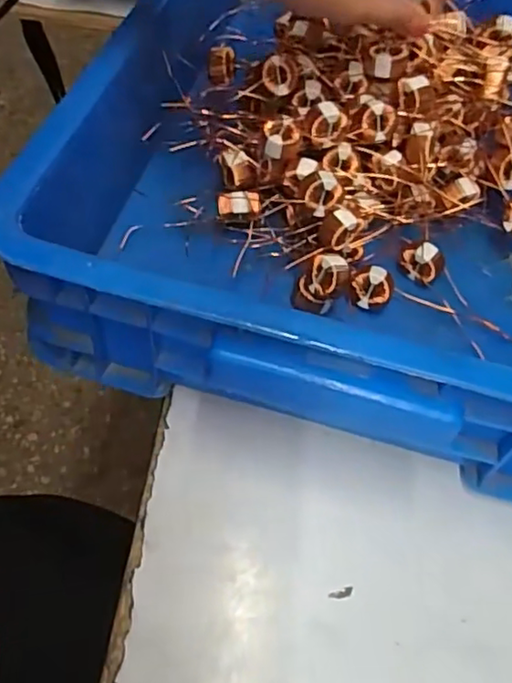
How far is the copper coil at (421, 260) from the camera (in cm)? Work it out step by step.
Edge pixels: (399, 263), (444, 263)
Physical size ≈ 2.7 cm
Apparent size = 444 - 399 = 45 px
Focal length ≈ 610 px
Depth = focal length × physical size / apparent size = 610 × 2.7 / 45 = 36.6 cm
